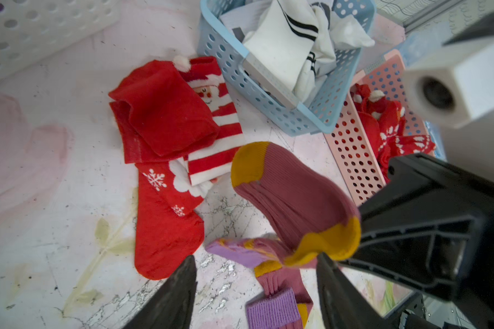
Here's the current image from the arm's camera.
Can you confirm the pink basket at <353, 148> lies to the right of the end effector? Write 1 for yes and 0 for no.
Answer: 1
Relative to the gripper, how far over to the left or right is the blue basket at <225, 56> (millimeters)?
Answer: 38 mm left
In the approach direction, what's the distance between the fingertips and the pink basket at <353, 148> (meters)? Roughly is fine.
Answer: 0.24 m
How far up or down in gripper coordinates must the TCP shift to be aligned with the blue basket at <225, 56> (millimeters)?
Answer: 92 mm up
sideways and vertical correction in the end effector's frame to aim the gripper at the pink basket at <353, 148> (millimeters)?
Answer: 171 mm right, 42 mm down
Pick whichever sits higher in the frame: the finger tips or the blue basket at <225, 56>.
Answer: the blue basket at <225, 56>
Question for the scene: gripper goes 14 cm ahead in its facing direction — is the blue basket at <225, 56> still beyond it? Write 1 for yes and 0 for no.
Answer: 1
